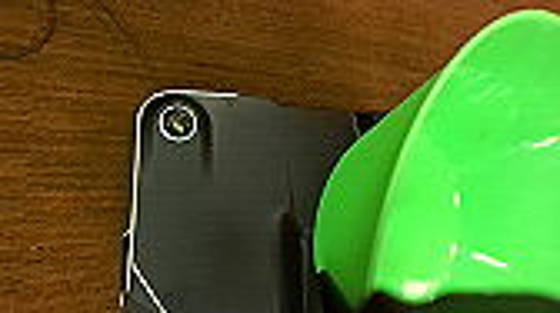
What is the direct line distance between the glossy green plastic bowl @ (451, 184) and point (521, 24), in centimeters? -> Around 8.4 cm
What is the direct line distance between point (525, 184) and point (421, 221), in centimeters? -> Around 5.7 cm
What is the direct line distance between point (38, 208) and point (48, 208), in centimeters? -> Around 2.1 cm
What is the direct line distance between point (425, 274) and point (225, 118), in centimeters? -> Around 37.9 cm
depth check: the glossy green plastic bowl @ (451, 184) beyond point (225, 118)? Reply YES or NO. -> NO
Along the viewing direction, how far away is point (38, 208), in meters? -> Around 0.492 m
